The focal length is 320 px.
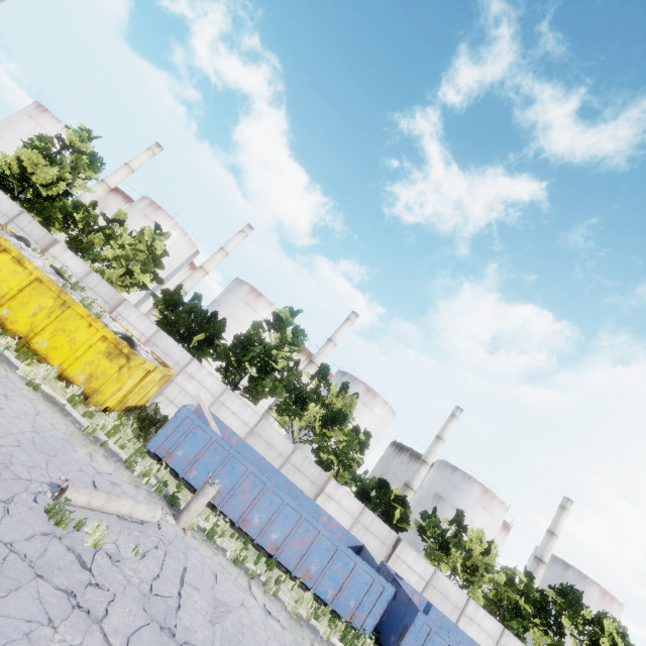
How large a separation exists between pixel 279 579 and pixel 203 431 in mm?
6118

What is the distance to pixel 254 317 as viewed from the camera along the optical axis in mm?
52250

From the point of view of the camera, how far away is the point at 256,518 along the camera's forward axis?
1316cm

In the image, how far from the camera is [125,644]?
18.0 feet

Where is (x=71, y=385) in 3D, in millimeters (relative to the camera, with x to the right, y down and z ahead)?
(-9856, 2429, 12641)

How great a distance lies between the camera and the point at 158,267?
24.3 meters

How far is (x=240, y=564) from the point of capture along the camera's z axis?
1094 cm

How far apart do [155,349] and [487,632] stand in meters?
27.3

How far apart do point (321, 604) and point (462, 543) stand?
1846 cm

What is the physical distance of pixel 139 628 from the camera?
19.7 ft

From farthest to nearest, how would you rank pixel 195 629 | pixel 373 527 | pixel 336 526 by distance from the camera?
1. pixel 373 527
2. pixel 336 526
3. pixel 195 629

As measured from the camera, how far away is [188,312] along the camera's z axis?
26.2 metres

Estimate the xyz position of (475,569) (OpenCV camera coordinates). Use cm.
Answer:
(1051, 1696, 2220)

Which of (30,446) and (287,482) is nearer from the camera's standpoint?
(30,446)

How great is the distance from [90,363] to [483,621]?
26941 mm

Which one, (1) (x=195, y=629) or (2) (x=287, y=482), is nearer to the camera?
(1) (x=195, y=629)

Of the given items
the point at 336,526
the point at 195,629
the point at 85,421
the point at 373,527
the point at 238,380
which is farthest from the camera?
the point at 238,380

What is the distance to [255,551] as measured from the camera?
42.2ft

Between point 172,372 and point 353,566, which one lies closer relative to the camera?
point 353,566

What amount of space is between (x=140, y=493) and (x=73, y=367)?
621 cm

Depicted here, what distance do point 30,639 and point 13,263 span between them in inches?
560

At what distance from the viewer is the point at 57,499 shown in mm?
7051

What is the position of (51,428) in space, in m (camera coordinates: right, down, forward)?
(-8.03, 3.13, 9.57)
